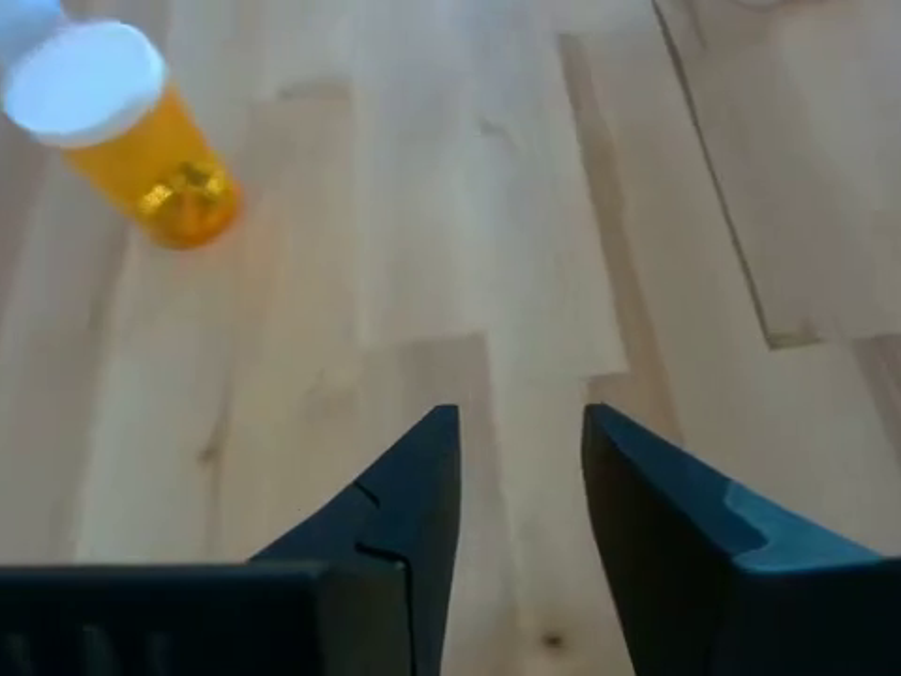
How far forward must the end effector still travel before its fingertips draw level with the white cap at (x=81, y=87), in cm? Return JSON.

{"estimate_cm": 10}

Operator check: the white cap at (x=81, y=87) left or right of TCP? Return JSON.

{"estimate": "left"}

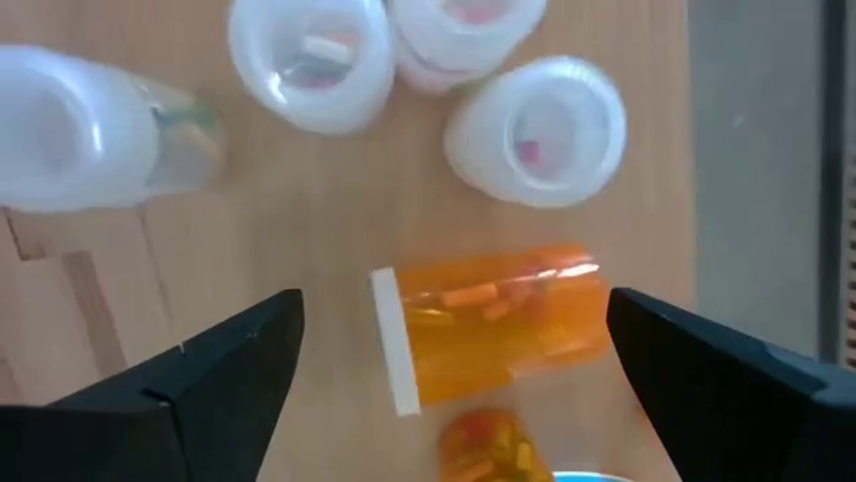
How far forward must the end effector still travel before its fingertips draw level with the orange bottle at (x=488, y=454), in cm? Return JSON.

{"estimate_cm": 3}

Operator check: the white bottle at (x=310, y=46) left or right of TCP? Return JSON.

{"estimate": "left"}

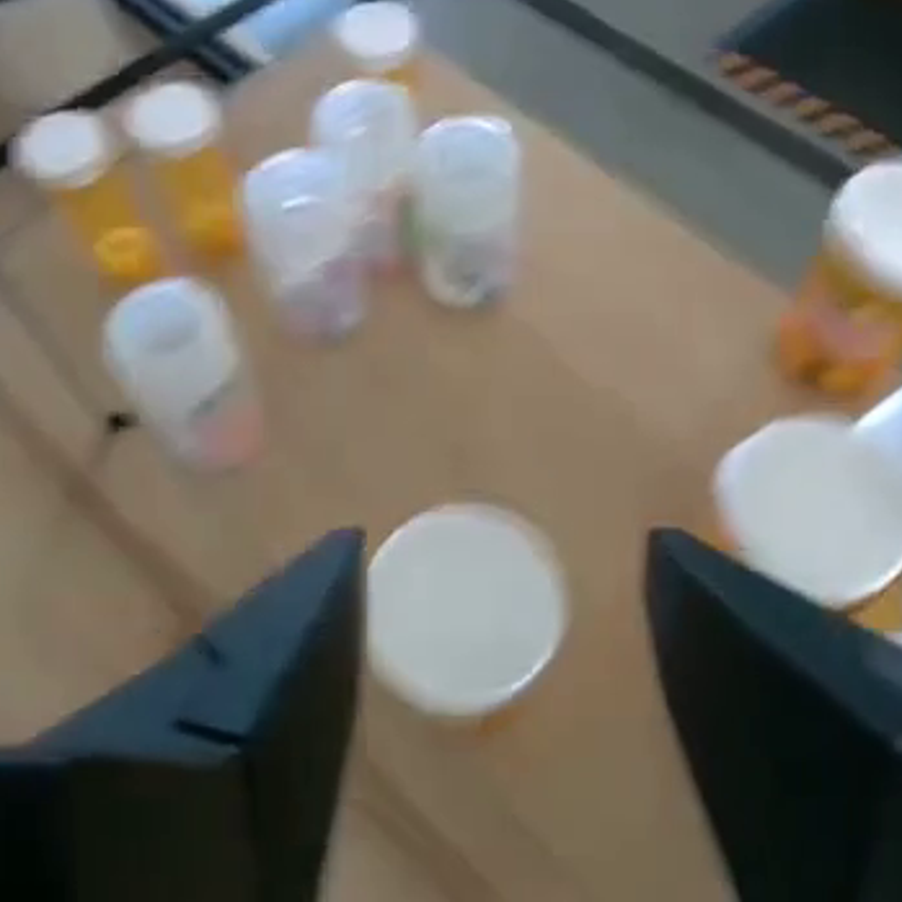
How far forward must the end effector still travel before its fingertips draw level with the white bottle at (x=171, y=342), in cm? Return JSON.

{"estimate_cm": 12}

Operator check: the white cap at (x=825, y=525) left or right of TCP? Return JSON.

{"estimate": "right"}

